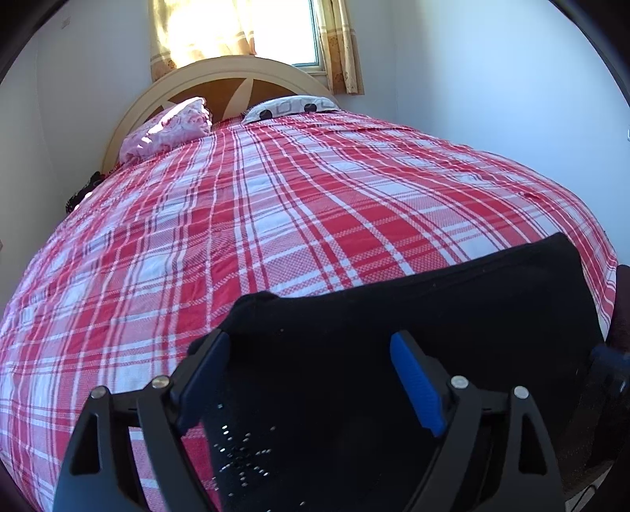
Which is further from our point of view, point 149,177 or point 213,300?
point 149,177

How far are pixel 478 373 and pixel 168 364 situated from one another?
0.217m

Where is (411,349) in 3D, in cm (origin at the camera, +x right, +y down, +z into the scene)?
(4.4, 3.4, 9.1)

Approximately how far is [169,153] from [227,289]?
1034mm

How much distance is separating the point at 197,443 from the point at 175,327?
108mm

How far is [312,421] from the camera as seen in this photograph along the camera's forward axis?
0.328 ft

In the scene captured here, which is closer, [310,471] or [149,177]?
[310,471]

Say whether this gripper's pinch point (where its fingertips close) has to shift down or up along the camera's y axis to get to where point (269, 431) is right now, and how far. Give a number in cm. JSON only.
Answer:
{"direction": "down", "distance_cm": 4.5}

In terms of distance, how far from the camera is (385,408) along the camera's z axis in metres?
0.099

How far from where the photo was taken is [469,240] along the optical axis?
0.192 meters

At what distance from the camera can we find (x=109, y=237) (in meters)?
0.334

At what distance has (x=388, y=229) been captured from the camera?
219 millimetres

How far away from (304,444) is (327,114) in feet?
4.882

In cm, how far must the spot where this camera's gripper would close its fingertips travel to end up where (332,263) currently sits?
8.1

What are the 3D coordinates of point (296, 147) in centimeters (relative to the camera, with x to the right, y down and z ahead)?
(-3.1, -32.6, 59.0)

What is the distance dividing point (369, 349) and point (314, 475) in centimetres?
7.1

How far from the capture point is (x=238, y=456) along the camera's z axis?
0.092 metres

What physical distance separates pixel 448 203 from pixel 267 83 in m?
1.720

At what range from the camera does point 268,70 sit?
127.0cm

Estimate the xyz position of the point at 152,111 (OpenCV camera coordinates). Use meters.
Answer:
(-1.090, -1.109, 1.165)

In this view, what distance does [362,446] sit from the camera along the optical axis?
0.296 ft

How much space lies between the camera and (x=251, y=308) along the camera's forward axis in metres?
0.128

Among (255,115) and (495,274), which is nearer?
(495,274)

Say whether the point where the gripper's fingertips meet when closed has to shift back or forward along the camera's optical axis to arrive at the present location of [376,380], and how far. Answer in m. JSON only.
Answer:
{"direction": "back", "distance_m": 0.025}

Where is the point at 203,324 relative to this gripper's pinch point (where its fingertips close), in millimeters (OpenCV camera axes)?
(-89, 13, 60)

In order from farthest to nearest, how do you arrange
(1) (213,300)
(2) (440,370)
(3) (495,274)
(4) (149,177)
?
1. (4) (149,177)
2. (1) (213,300)
3. (3) (495,274)
4. (2) (440,370)

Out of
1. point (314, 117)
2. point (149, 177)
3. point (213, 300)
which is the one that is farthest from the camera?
point (314, 117)
